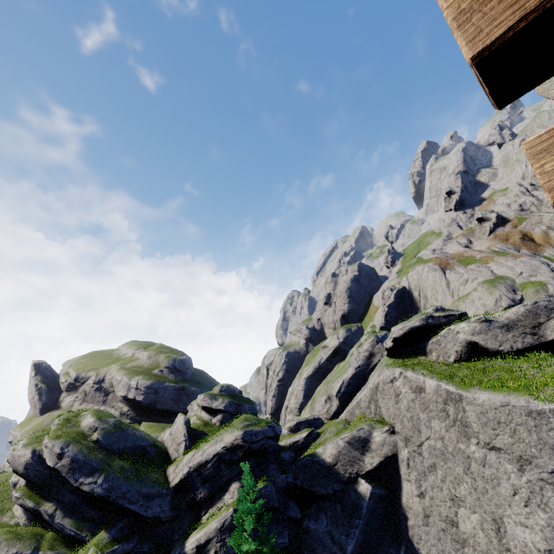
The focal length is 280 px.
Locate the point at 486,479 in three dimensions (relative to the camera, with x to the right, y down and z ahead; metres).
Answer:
(15.16, 14.66, 20.09)

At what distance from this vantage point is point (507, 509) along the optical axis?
736 inches

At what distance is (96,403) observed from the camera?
54844 millimetres

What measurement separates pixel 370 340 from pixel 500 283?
20.9 meters

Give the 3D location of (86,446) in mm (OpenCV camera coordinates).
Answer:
(-19574, 17354, 28406)

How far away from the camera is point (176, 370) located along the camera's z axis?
5909cm

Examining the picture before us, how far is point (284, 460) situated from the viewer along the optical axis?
29141 millimetres

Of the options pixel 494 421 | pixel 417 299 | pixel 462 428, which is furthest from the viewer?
pixel 417 299

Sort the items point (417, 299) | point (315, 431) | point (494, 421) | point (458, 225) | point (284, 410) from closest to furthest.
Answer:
point (494, 421) → point (315, 431) → point (417, 299) → point (284, 410) → point (458, 225)

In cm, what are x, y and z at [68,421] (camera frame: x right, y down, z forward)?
(-2342, 1631, 3116)

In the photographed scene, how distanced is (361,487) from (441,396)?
13.1 metres

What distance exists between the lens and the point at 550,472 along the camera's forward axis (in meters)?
16.9

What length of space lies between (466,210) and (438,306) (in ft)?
194

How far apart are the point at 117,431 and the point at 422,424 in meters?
32.0

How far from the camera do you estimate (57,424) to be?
30.7m

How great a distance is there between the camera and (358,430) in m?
30.3

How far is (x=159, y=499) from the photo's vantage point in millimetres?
26766

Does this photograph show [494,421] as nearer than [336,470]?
Yes

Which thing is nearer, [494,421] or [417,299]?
[494,421]

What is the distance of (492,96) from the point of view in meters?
1.02

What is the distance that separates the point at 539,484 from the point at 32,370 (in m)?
81.9

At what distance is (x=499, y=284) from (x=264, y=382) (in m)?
53.8

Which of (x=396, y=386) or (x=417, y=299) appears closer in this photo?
(x=396, y=386)
